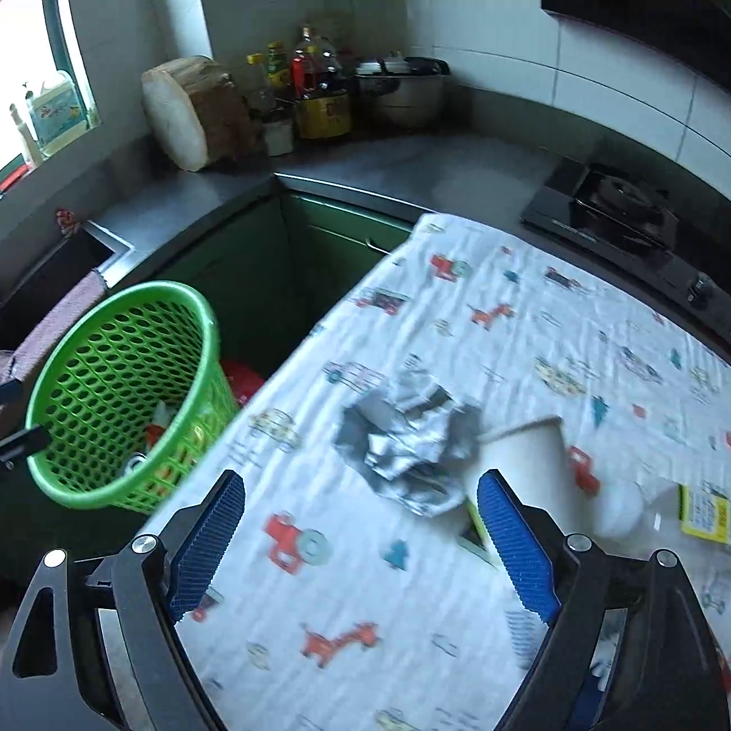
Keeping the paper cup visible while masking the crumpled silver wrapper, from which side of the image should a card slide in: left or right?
left

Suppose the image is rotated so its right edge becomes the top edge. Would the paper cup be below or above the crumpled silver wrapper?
above

